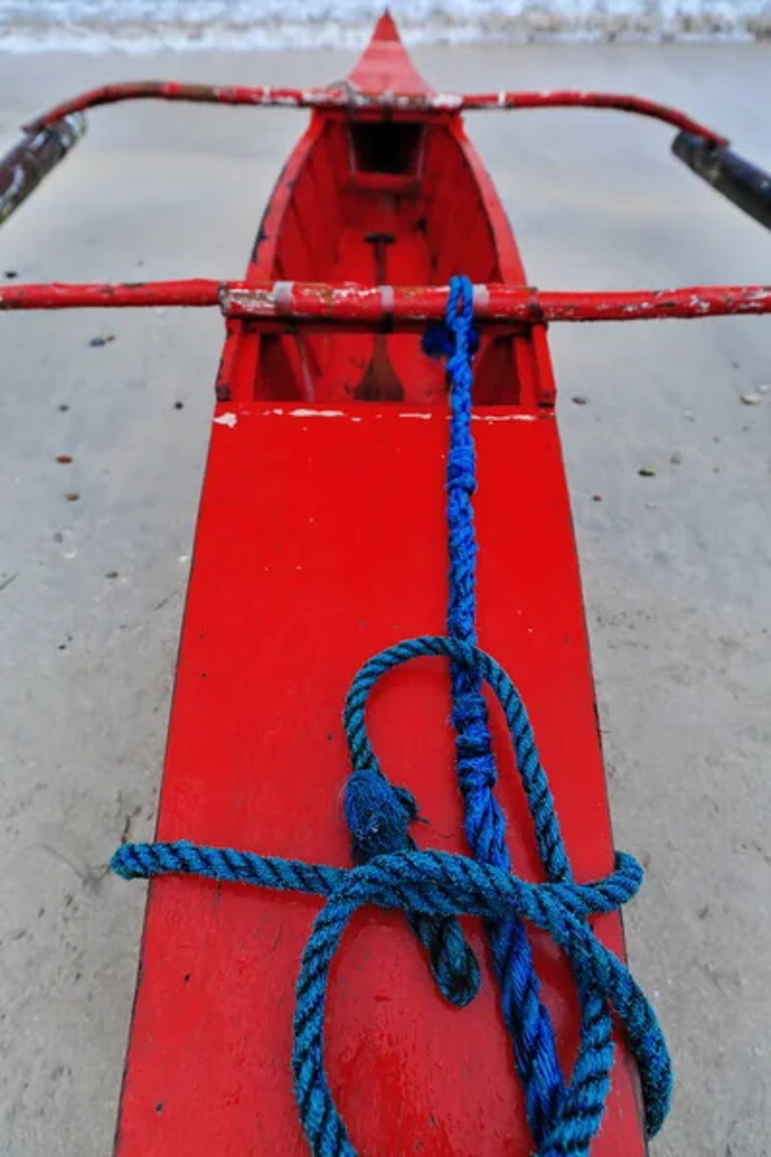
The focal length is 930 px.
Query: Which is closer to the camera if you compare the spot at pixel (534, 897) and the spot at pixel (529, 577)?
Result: The spot at pixel (534, 897).
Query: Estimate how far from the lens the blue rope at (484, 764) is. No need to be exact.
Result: Around 920 mm.
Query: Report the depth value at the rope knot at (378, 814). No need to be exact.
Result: Around 852 mm.
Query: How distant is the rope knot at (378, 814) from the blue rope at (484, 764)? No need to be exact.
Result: Around 129 mm.
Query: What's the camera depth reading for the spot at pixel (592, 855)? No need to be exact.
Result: Around 910 mm.
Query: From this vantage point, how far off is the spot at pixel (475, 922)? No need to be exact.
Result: Around 852 mm.
